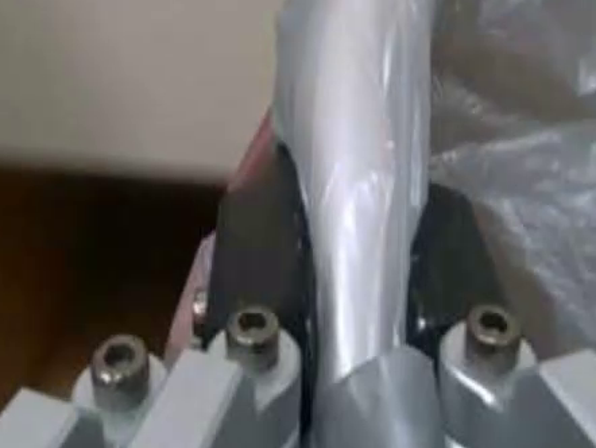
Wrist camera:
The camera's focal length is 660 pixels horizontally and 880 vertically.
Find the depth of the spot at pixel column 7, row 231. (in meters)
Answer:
0.472 meters.
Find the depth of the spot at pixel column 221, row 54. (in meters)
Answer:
0.330 meters.
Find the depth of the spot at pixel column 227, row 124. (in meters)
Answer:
0.346 meters.
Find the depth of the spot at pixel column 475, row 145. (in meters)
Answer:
0.151 meters.
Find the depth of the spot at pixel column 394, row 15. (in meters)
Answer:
0.112 meters.
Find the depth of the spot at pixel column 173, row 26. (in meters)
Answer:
0.324 meters.
